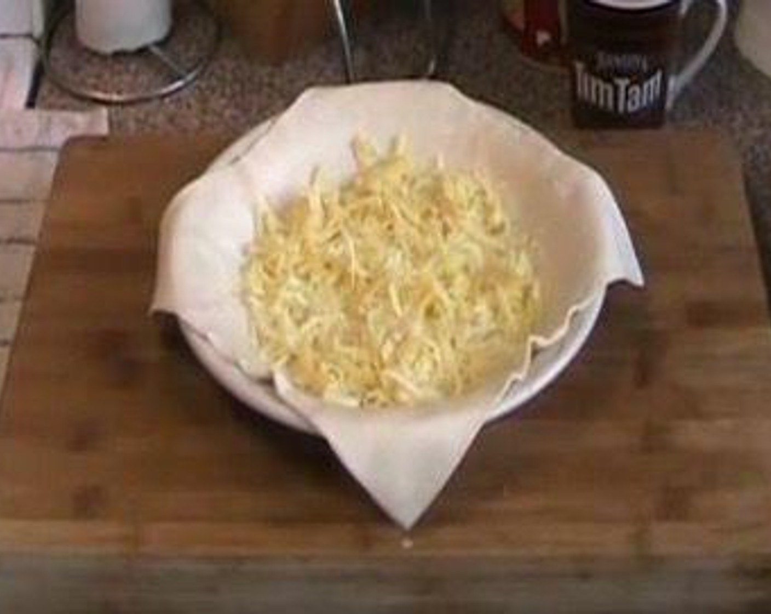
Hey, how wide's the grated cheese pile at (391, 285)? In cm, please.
16.6cm.
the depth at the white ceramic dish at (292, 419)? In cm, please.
181.5cm.
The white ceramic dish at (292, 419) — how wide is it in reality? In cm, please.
21.4cm.
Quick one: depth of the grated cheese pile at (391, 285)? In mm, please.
1882mm.
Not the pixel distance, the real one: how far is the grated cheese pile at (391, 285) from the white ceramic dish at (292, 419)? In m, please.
0.113m.
